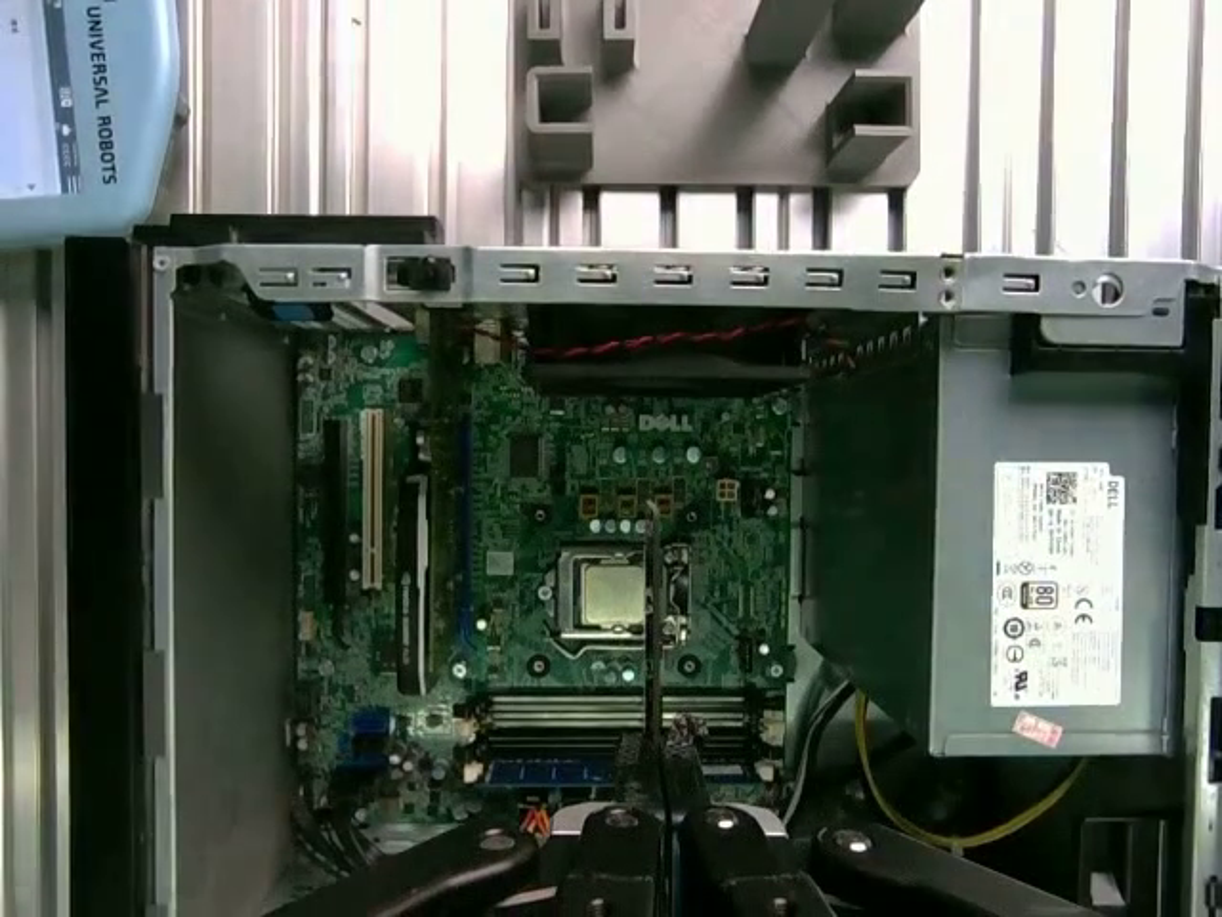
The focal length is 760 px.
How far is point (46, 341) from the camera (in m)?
0.37
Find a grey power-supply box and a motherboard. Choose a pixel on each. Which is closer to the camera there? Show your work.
Grey power-supply box: pixel (995, 558), depth ≈ 23.7 cm
Motherboard: pixel (478, 511), depth ≈ 37.4 cm
Compare the depths: 23.7 < 37.4
Closer to the camera: grey power-supply box
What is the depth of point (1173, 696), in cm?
23.8
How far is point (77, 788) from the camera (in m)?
0.22
